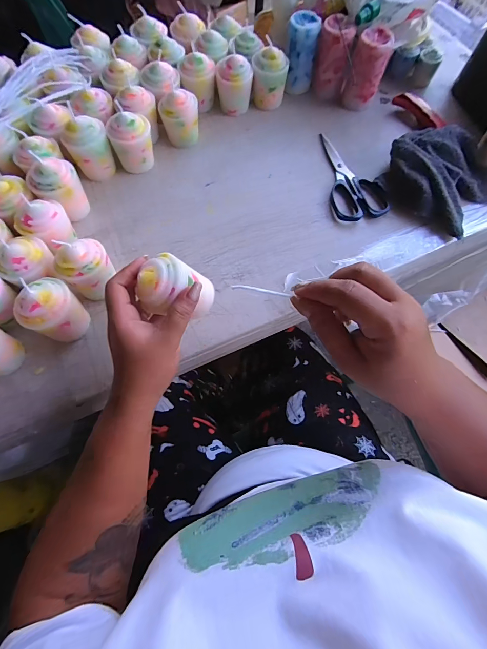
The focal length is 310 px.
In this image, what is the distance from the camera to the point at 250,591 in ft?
0.613

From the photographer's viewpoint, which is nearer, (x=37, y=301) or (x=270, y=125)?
(x=37, y=301)

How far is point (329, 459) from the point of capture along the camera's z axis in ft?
1.264

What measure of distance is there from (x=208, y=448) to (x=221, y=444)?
23mm

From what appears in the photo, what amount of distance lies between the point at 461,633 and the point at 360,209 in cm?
42.8

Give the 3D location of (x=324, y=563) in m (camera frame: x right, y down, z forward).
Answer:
(0.049, 0.145, 0.189)

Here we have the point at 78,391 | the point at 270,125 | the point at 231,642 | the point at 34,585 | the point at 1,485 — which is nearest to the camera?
the point at 231,642

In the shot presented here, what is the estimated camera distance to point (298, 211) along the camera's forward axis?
447 millimetres

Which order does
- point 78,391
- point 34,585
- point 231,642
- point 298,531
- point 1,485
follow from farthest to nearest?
point 1,485 > point 78,391 > point 34,585 > point 298,531 > point 231,642

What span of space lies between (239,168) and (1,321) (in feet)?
1.242

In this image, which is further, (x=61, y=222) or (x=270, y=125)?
(x=270, y=125)

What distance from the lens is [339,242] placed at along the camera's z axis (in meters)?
0.429

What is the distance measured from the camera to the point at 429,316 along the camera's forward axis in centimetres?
48.8

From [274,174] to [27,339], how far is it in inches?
16.00

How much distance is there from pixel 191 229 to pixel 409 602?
16.53 inches

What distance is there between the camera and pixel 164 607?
18.7 cm

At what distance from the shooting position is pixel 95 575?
25.7 centimetres

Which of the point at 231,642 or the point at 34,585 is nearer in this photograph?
the point at 231,642

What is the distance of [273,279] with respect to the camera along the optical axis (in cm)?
40.1

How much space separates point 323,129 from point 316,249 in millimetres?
242

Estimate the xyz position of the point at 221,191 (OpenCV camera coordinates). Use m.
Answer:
(-0.032, -0.198, 0.462)

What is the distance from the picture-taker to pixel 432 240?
1.400 feet

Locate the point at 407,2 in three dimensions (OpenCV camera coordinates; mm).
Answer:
(238, -467, 451)
